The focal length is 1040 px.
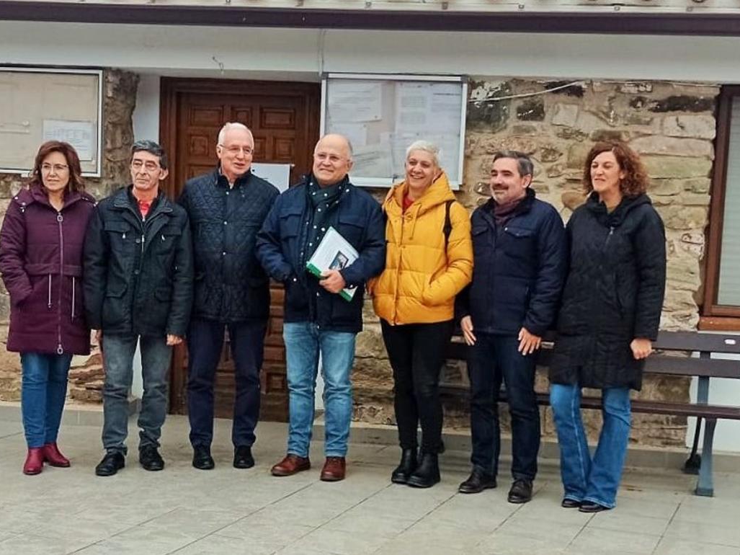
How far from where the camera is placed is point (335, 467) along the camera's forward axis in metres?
5.59

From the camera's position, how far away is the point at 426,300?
5271mm

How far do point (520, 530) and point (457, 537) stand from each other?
340 millimetres

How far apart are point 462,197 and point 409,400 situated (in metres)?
1.45

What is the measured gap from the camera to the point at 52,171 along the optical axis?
17.8 feet

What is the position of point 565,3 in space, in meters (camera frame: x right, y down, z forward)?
(1.14, -1.60, 6.06)

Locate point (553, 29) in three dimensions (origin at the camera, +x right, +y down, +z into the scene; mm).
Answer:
(1070, -1442, 6038)

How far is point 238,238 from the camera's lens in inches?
218

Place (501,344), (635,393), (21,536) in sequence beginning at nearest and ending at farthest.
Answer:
(21,536) → (501,344) → (635,393)

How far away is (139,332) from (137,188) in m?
0.77

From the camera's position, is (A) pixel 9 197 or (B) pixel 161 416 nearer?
(B) pixel 161 416

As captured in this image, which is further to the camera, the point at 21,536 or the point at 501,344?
the point at 501,344

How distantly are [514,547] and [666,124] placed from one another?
288 cm

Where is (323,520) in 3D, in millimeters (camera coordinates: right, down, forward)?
(-216, 1138, 4843)

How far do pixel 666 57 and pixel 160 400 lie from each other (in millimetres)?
3535

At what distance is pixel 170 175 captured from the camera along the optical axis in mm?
7008

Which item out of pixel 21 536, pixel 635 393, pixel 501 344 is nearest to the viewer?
pixel 21 536

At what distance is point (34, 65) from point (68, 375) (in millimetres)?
1998

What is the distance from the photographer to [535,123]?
631 centimetres

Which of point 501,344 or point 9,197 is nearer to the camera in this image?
point 501,344

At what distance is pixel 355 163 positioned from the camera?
640 centimetres

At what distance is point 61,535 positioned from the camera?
450cm

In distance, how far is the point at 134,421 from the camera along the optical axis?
22.8 ft
